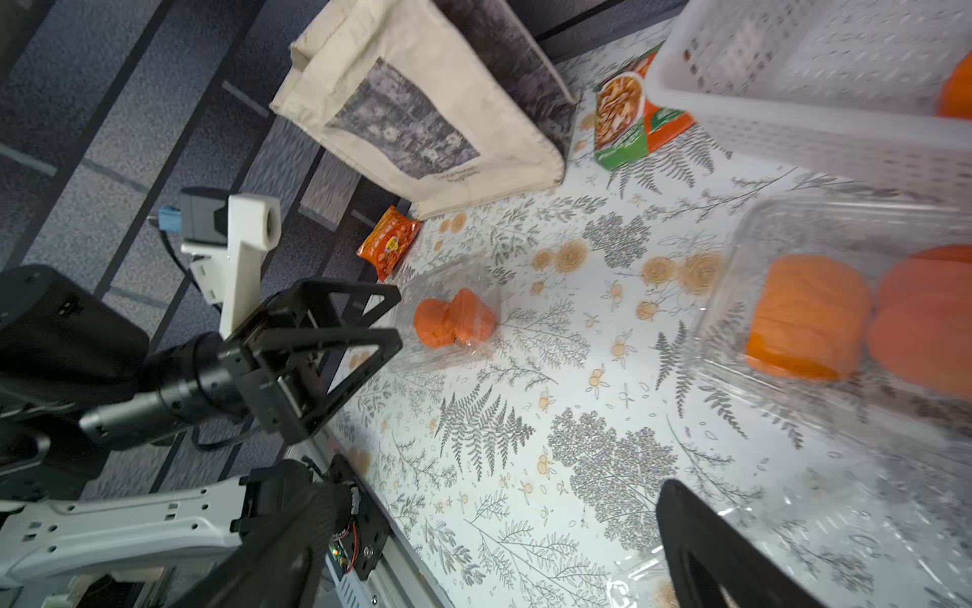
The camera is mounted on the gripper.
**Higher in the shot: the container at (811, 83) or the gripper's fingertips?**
the container at (811, 83)

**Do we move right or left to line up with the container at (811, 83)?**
right

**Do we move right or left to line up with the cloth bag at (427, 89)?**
left

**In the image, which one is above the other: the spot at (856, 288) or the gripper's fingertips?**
the spot at (856, 288)

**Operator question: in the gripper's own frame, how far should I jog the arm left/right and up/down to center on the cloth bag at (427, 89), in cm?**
7.9 to the left; 12.2 up

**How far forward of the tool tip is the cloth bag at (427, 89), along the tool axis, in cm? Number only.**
40.7

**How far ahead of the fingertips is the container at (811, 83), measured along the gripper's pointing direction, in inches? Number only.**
11.4

